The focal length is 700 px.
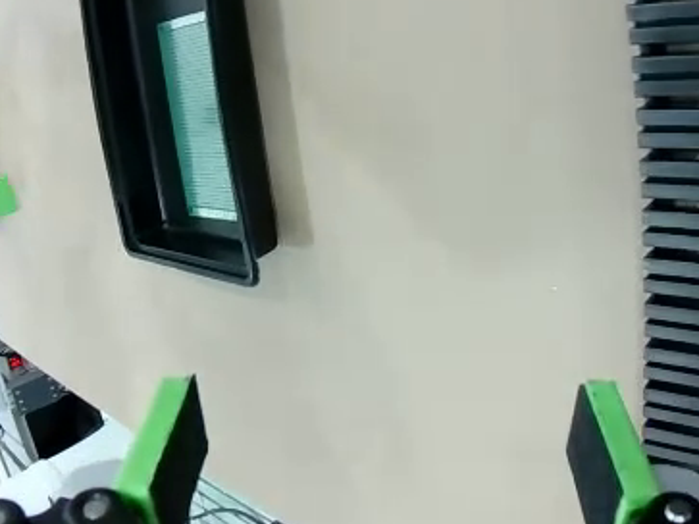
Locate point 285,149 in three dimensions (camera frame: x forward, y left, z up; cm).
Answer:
(34.2, 3.2, 5.6)

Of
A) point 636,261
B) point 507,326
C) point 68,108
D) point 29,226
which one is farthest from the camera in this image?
point 29,226

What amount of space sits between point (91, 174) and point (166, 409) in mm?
431

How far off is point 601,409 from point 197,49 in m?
0.315

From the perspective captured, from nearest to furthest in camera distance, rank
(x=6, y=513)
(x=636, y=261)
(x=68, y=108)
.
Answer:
(x=6, y=513), (x=636, y=261), (x=68, y=108)

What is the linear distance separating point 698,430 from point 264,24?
0.264m

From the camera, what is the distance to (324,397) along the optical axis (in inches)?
15.26

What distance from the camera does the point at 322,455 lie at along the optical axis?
16.11 inches

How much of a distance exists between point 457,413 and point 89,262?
374 millimetres

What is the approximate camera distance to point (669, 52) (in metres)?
0.182

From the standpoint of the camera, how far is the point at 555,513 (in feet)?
0.974

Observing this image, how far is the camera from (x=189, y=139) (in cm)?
39.5

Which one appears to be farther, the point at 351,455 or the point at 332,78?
the point at 351,455

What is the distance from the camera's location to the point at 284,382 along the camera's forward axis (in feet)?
1.345

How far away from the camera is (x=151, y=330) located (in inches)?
20.45

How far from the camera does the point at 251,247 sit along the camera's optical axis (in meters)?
0.339

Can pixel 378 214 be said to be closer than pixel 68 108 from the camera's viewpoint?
Yes

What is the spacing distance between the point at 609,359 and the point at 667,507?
169mm

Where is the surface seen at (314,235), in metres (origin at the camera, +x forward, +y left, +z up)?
(0.347, 0.018, 0.013)

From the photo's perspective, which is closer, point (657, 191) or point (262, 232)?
point (657, 191)

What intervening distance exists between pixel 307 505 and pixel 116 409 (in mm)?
273

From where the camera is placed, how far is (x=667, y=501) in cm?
9.3

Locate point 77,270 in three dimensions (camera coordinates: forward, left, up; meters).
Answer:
(0.590, 0.245, -0.011)
